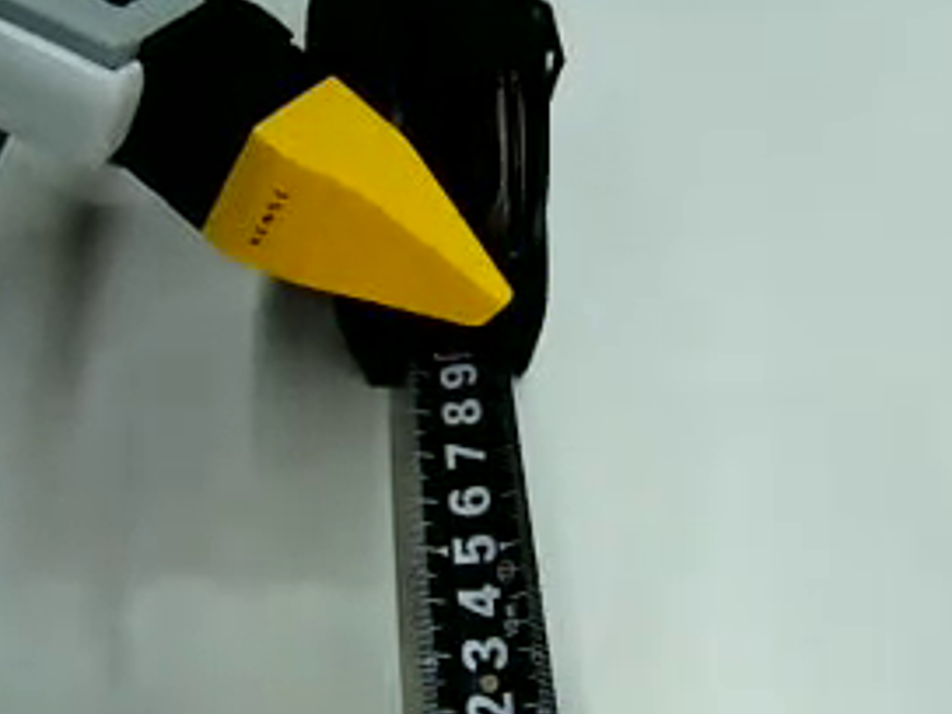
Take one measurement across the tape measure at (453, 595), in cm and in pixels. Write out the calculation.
Real size ≈ 2.3 cm
Opposite edges: (405, 602), (540, 585)
Size in pixels = sqrt((540 - 405)^2 + (602 - 585)^2) = 136 px
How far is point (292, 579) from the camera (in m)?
0.147
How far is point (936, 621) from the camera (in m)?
0.138
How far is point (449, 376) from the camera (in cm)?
15.3
